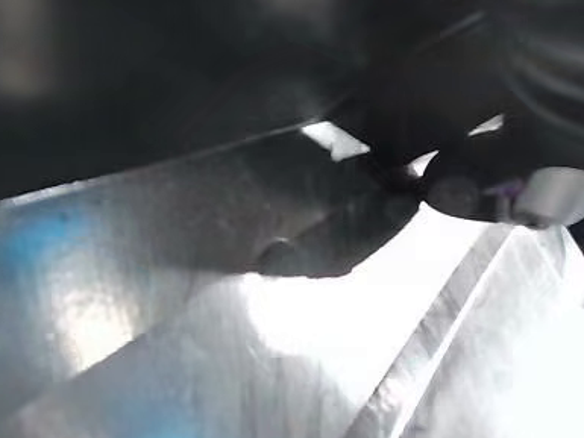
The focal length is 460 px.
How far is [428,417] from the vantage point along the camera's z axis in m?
0.091

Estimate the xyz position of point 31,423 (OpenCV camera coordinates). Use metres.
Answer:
(-0.031, 0.024, 0.052)

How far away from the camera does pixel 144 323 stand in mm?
64

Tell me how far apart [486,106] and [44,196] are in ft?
0.241

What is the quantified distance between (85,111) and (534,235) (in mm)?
139

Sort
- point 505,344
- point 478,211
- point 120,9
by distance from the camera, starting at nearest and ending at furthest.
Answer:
point 120,9
point 478,211
point 505,344

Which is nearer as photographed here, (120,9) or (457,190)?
(120,9)

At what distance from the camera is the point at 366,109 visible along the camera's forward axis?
0.091 m

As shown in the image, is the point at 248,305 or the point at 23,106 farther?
the point at 248,305

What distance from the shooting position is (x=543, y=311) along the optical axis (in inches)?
5.25

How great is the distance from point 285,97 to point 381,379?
0.179 feet

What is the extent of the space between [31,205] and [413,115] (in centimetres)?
6.8

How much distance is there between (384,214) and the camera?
0.104 m

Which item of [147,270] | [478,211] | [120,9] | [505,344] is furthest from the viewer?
[505,344]

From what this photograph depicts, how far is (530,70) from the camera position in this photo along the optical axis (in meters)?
0.054

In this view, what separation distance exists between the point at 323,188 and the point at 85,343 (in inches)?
2.18

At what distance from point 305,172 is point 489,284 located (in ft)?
0.200

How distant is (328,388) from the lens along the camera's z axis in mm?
78

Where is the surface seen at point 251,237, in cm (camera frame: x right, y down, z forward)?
(-0.7, 0.3, 8.1)

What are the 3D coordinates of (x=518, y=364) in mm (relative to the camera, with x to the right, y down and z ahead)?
(55, 35, 115)

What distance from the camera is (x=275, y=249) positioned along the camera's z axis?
0.272 feet

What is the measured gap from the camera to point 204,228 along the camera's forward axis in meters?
0.075

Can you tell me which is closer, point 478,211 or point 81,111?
point 81,111
